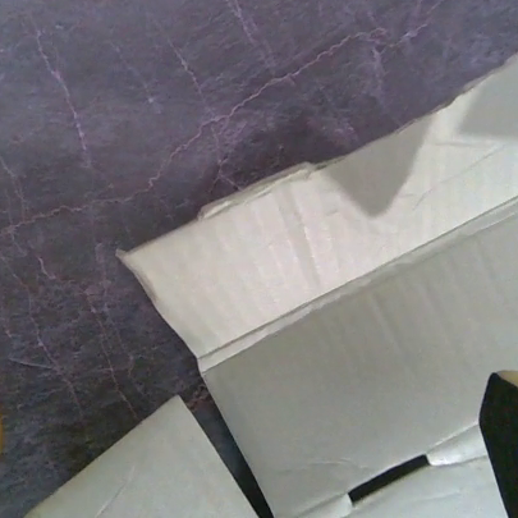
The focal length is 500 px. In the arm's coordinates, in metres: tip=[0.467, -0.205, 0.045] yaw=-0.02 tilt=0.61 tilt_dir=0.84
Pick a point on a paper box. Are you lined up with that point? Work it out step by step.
Paper box: pixel (349, 297)
Spot straight below the gripper: (203, 369)
Offset right in the picture ≈ 0.029 m
Offset up in the picture ≈ 0.016 m
Picture right, in the arm's axes = (cos(yaw), sin(yaw)) = (cos(-0.02), sin(-0.02)) = (1.000, -0.020)
Picture up, in the arm's axes = (-sin(yaw), cos(yaw)) = (0.020, 1.000)
Move = offset right * picture right + offset up * picture up = 0.029 * (1.000, -0.020) + 0.016 * (0.020, 1.000) = (0.029, 0.015) m
Target = tip + move = (0.467, -0.205) + (0.029, 0.015) = (0.496, -0.190) m
Distance to move = sqrt(0.029^2 + 0.015^2) = 0.033 m
Lined up (within 0.02 m)? 0.033 >= 0.02, so no
